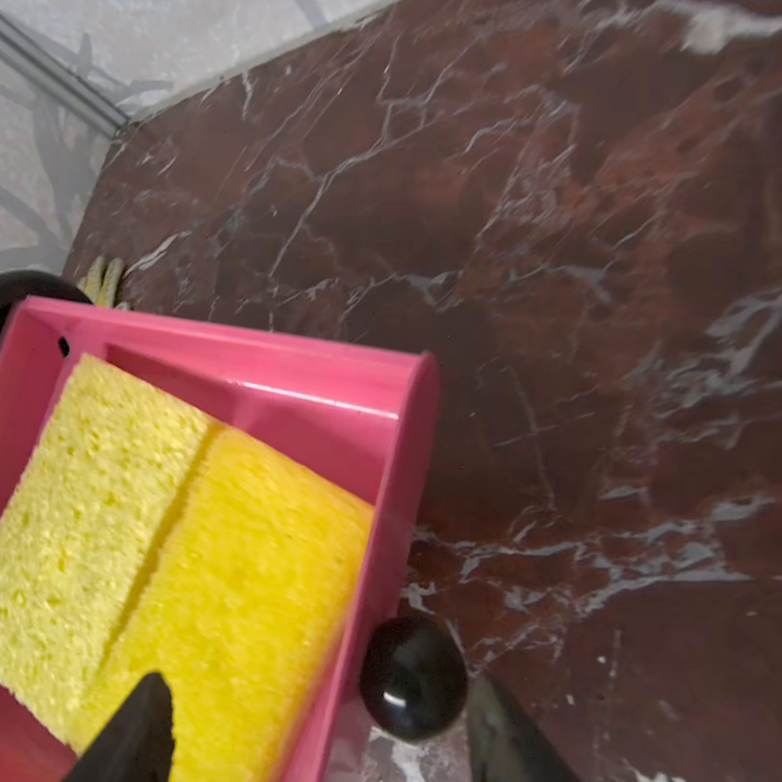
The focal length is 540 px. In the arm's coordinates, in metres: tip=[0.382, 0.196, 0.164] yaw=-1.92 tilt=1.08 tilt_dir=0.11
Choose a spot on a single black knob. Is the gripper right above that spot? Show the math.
Single black knob: pixel (410, 677)
Going straight down, the gripper lands at: (578, 685)
Offset right in the picture ≈ -0.013 m
Offset up in the picture ≈ 0.003 m
Picture right, in the arm's axes = (cos(yaw), sin(yaw)) = (cos(-1.92), sin(-1.92)) = (-0.342, -0.940)
Picture up, in the arm's axes = (-sin(yaw), cos(yaw)) = (0.940, -0.342)
Move = offset right * picture right + offset up * picture up = -0.013 * (-0.342, -0.940) + 0.003 * (0.940, -0.342) = (0.007, 0.011) m
Goal = tip + move = (0.382, 0.196) + (0.007, 0.011) = (0.389, 0.207) m
Length of the move = sqrt(0.007^2 + 0.011^2) = 0.013 m
Lined up (within 0.02 m)? 0.013 < 0.02, so yes
